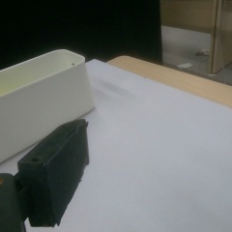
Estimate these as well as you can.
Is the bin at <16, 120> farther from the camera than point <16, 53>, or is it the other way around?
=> Point <16, 53>
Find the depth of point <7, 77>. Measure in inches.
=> ~14.7 inches
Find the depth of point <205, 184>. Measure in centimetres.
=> ~23.4 centimetres
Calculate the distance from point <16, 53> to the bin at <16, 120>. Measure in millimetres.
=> ~896 millimetres
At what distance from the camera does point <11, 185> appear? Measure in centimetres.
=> ~6.6 centimetres
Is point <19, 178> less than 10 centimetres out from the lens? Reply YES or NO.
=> YES
